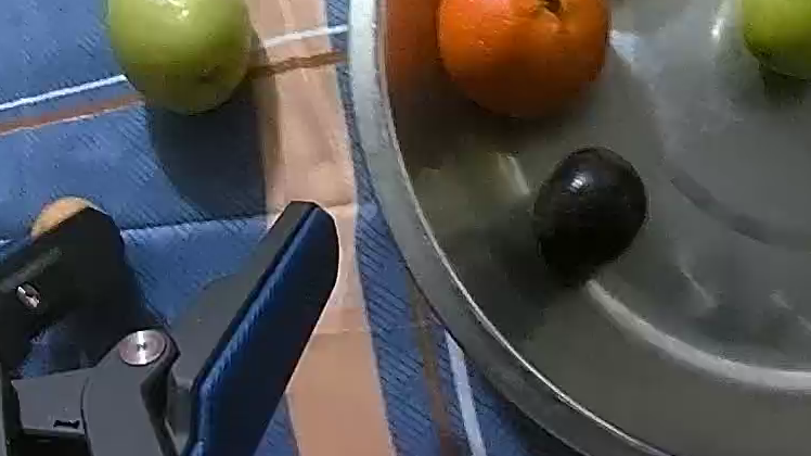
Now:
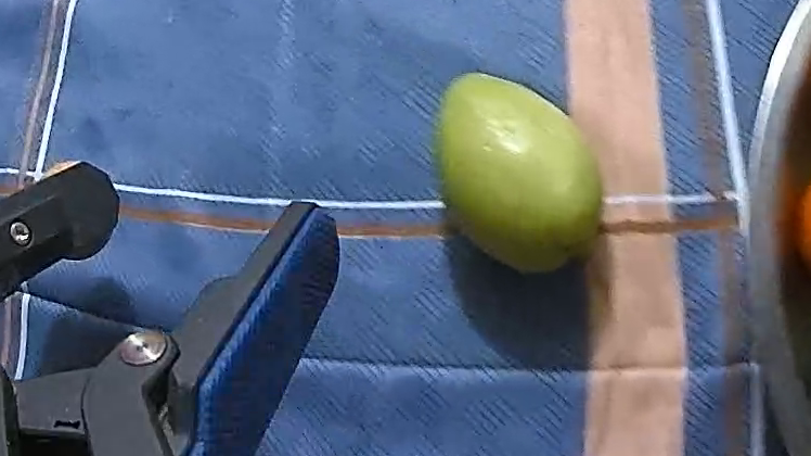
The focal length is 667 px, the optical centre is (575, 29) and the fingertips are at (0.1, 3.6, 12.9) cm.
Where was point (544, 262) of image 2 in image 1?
[198, 101]
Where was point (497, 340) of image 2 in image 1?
[189, 194]
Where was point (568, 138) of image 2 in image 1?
out of view
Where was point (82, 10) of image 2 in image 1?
out of view
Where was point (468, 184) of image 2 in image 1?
[120, 34]
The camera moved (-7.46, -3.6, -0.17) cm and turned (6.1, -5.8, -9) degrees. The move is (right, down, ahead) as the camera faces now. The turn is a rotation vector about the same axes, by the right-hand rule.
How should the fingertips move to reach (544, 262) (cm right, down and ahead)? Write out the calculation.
Match in image 1: (198, 101)
Lens distortion: too large to triangulate
Depth by eye ≈ 15.1 cm
Right of the camera ≈ -0.7 cm
Down from the camera ≈ 5.5 cm
From the fingertips = (right, down, depth) − fingertips = (-0.7, 5.5, 15.1) − (0.1, 3.6, 12.9) = (-0.8, 1.9, 2.2) cm
If I closed now, would that point be between the fingertips? no
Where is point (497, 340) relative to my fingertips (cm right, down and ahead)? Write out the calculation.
Match in image 1: (189, 194)
Lens distortion: too large to triangulate
Depth by eye ≈ 16.0 cm
Right of the camera ≈ -2.1 cm
Down from the camera ≈ 8.1 cm
From the fingertips = (right, down, depth) − fingertips = (-2.1, 8.1, 16.0) − (0.1, 3.6, 12.9) = (-2.2, 4.5, 3.1) cm
If I closed now, would that point be between the fingertips? no
